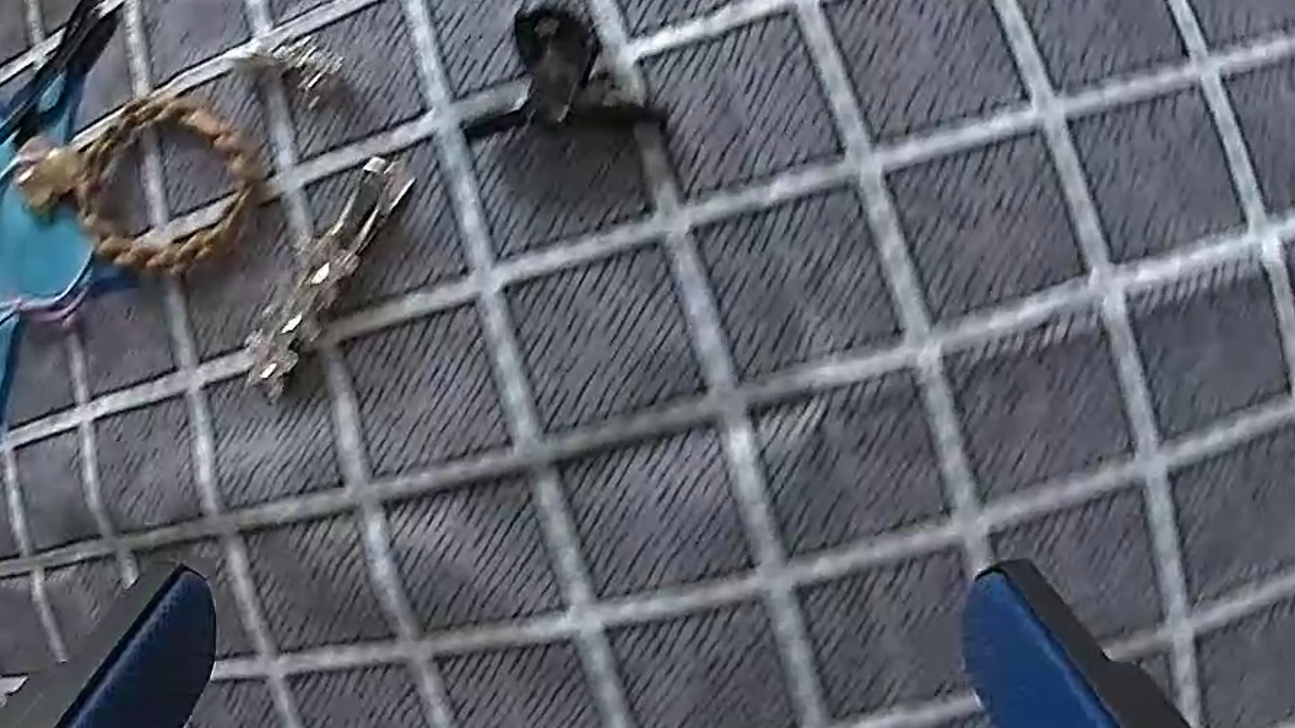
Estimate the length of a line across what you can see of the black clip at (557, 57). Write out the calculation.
Physical span ~ 2.5 cm
Edges: (553, 6), (563, 127)
Span in the image = sqrt((563 - 553)**2 + (127 - 6)**2) = 121 px
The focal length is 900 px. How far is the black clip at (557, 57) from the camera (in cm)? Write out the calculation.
Depth = focal length * physical span / span in the image = 900 * 2.5 / 121 = 18.6 cm
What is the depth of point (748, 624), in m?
0.180
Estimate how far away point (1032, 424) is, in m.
0.168
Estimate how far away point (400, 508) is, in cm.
20.0
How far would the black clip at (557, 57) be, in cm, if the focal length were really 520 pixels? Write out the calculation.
Depth = focal length * physical span / span in the image = 520 * 2.5 / 121 = 10.7 cm
